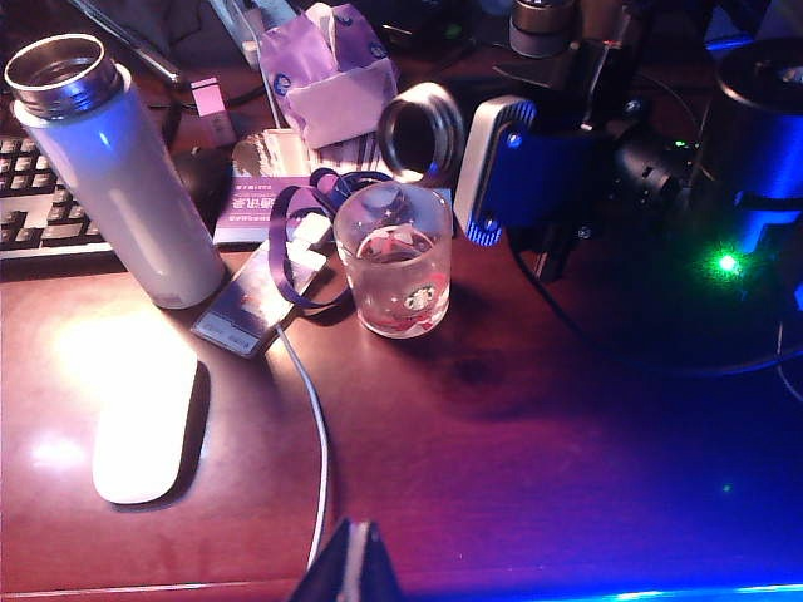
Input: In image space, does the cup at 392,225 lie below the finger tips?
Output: No.
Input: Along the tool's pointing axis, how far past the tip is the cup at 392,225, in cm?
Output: Approx. 29.7 cm.
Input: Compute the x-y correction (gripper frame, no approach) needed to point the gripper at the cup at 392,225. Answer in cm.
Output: Left: 0.7 cm, down: 6.1 cm.
